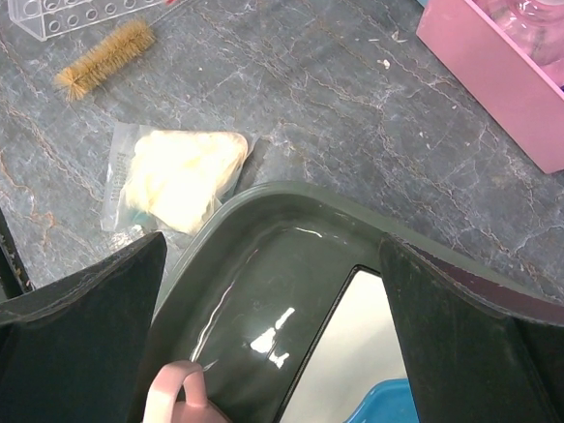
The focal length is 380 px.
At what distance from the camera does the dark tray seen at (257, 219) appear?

27.3 cm

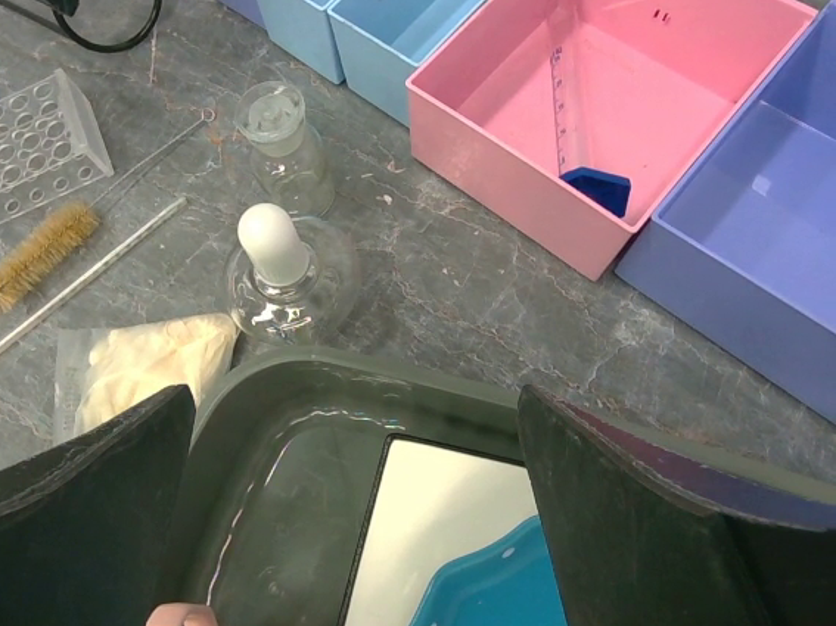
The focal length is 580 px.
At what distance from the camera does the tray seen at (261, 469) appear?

33.2 cm

